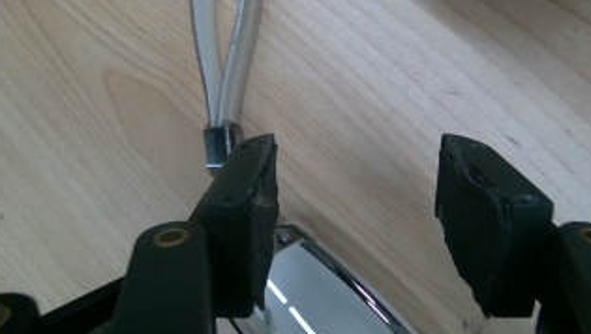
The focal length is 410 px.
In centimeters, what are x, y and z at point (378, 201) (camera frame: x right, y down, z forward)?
(2.8, 1.2, 13.7)

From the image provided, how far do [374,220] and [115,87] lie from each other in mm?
110

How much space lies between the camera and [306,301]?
5.06 inches

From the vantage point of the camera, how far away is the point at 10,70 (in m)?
0.17

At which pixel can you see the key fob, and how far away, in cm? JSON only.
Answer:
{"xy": [333, 314], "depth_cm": 12.6}

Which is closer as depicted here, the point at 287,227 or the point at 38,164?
the point at 287,227

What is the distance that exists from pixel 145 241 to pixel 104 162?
103 millimetres

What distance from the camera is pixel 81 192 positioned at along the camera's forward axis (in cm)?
16.1

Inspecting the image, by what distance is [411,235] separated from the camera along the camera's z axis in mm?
134

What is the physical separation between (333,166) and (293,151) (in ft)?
0.05

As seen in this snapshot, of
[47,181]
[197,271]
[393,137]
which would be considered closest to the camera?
[197,271]

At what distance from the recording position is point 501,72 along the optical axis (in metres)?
0.13

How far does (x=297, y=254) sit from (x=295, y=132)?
4.2 centimetres

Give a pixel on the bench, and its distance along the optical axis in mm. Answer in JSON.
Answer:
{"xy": [42, 107], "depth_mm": 167}

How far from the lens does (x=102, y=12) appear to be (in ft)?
0.54

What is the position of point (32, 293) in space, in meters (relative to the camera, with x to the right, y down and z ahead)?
(-0.098, 0.047, 0.163)

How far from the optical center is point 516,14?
5.11 inches

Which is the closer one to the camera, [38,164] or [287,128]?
[287,128]

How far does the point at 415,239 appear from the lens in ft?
0.44
